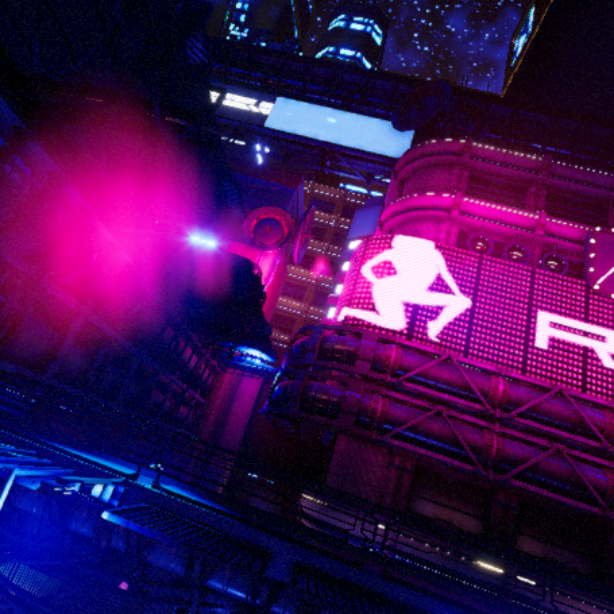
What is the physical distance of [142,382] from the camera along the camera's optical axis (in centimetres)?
1974

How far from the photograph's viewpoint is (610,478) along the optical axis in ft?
62.4

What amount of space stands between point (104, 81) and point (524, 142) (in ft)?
126

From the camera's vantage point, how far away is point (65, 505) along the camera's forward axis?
1075cm

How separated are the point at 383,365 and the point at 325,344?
123 inches

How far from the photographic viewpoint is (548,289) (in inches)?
934

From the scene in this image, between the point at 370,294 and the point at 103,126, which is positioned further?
the point at 370,294

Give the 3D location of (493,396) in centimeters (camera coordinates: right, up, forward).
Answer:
(848, -393, 2046)

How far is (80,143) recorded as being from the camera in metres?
9.40

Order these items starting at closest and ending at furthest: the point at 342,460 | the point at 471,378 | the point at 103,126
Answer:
the point at 103,126 → the point at 471,378 → the point at 342,460

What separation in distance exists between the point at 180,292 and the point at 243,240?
5997 mm

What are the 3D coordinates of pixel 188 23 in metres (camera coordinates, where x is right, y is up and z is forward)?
(-1.68, 4.01, 5.67)

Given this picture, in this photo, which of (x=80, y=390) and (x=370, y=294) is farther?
(x=370, y=294)

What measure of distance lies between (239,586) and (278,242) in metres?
26.0

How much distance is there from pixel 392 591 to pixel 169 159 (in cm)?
1004

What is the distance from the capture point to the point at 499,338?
22.8 m

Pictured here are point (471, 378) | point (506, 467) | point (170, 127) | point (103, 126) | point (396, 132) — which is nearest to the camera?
point (170, 127)

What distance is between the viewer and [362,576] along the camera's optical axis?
9387 millimetres

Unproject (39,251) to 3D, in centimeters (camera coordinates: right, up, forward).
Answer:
(-696, 148, 1097)

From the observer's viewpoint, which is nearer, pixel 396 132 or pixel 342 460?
pixel 342 460

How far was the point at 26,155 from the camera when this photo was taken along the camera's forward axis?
9.86 metres

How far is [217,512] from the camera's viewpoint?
32.4 feet

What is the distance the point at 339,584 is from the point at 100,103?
1025 centimetres
